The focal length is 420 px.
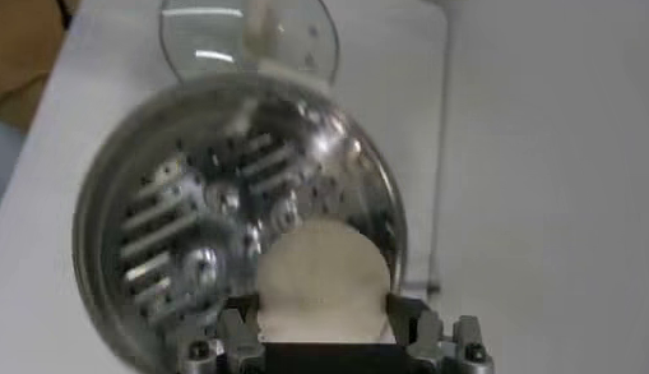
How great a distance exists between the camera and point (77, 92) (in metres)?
0.576

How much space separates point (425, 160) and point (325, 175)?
29.2 centimetres

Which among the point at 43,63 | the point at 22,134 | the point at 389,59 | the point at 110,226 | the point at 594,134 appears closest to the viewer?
the point at 110,226

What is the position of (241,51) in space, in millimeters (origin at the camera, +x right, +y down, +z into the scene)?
(-127, -204, 645)

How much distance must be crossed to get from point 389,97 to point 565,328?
0.445 meters

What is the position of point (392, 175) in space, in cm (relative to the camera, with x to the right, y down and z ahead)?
(6.6, -1.1, 42.5)

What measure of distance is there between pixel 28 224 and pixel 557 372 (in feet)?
2.022

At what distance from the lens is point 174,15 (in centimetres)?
65.4

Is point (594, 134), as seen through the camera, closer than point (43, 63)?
Yes

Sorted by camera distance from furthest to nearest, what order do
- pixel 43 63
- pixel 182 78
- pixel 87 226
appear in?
pixel 43 63 → pixel 182 78 → pixel 87 226

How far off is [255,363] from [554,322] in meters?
0.387

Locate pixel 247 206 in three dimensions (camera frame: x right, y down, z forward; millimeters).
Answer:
(-82, 20, 444)

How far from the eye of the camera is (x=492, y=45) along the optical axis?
0.670m

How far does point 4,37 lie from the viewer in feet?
4.111

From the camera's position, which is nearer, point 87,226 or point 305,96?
point 87,226

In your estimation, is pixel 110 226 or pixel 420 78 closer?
pixel 110 226

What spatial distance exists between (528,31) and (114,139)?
53.9cm

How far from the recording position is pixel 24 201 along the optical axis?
51.3cm

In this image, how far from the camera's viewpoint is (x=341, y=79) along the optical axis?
0.707 m

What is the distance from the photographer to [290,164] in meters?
0.469

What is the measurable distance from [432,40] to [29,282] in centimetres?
74.3

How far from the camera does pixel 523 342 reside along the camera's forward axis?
0.454 metres

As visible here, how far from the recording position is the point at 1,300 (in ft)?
1.544
